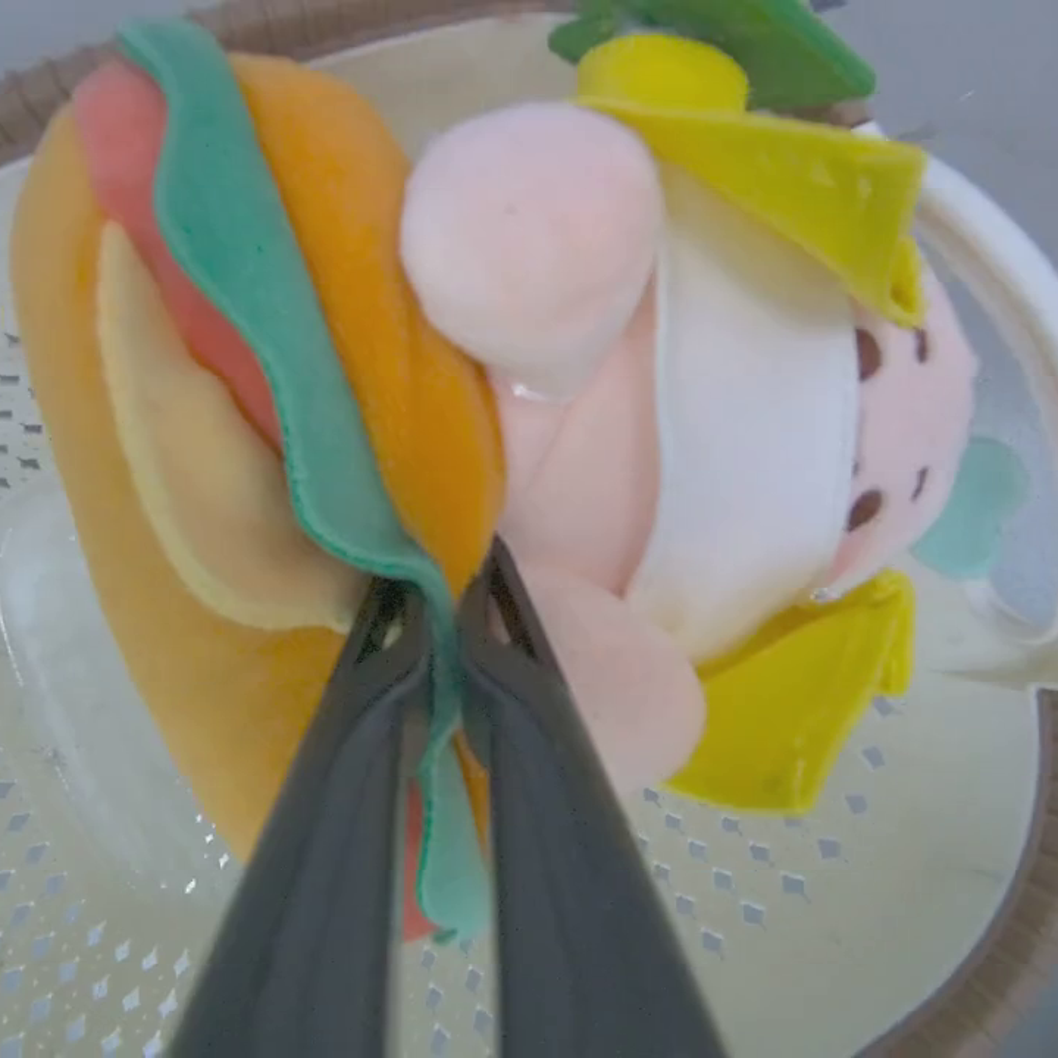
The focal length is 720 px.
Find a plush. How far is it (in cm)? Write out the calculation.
Pixel: (157, 391)
Edges: (135, 490), (242, 416)
Size in pixels = √((242 - 135)² + (490 - 416)²) = 130 px
Actual size ≈ 1.6 cm
Depth = focal length × actual size / size in pixels = 720 × 1.6 / 130 = 8.9 cm
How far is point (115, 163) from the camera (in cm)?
8.7
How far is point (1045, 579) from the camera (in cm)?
13.5
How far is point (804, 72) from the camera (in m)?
0.130
